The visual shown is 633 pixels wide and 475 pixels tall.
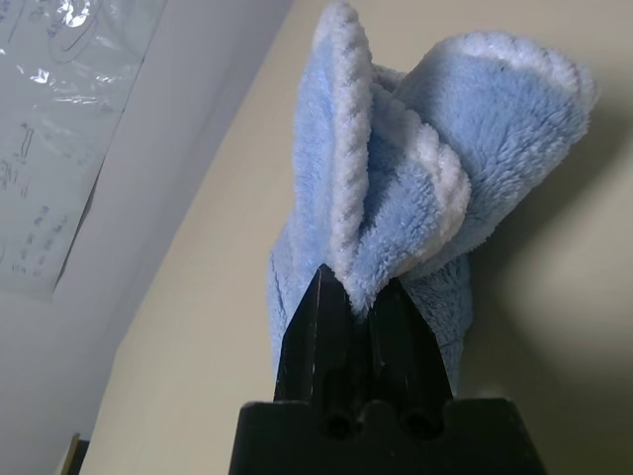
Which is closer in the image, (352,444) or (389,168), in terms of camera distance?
(352,444)

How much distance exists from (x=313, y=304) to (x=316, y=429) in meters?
0.038

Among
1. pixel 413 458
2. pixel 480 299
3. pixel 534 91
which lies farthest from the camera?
pixel 480 299

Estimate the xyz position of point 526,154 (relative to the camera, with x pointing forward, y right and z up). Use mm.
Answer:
(99, 54, 20)

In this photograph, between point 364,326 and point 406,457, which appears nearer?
point 406,457

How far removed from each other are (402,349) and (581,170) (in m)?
0.087

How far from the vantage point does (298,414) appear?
0.067 m

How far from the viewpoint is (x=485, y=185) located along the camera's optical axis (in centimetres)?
10.4

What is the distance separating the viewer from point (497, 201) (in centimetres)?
10.6

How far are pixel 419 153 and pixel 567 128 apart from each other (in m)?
0.036

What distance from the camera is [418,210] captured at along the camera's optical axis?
9.9 cm

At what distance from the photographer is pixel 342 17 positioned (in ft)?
0.326

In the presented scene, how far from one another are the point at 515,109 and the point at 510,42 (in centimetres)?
1.9

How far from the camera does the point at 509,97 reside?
99mm

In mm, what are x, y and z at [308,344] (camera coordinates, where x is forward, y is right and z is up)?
(89, -2, -25)

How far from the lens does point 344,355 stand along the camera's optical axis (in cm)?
8.4

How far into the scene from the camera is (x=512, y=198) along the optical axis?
10.7 cm

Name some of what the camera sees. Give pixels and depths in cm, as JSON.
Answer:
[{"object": "towel", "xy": [425, 159], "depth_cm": 10.1}]
